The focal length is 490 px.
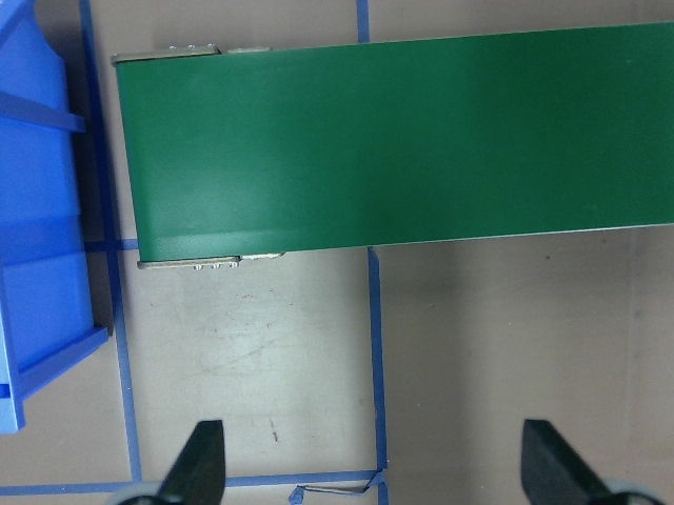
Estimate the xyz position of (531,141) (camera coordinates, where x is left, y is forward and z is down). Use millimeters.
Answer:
(-144, 381, -86)

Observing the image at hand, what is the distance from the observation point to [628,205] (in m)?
0.383

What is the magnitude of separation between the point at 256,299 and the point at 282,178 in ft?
0.441

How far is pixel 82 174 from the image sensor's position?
444mm

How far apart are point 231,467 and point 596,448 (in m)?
0.364

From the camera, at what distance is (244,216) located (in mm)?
383

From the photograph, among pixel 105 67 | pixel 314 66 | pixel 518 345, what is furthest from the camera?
pixel 518 345

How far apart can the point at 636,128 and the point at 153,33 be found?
0.404 metres

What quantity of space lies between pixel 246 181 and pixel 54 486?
0.375 meters

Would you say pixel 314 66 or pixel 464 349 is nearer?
pixel 314 66

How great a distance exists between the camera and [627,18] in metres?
0.424

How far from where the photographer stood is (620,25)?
0.371 m

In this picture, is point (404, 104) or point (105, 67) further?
point (105, 67)

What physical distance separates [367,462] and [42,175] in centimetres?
38.9

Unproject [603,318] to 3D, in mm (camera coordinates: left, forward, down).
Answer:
(-246, 468, 63)

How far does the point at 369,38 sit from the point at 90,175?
10.90 inches

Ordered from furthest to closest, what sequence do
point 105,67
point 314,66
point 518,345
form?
point 518,345
point 105,67
point 314,66

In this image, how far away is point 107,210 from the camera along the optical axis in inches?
17.67

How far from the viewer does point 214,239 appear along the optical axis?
0.384 meters

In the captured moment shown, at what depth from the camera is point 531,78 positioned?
0.376m

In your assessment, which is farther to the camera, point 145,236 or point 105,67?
point 105,67

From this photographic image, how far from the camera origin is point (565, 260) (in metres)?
0.459

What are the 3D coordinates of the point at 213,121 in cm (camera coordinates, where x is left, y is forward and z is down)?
(10.2, 37.7, -10.1)
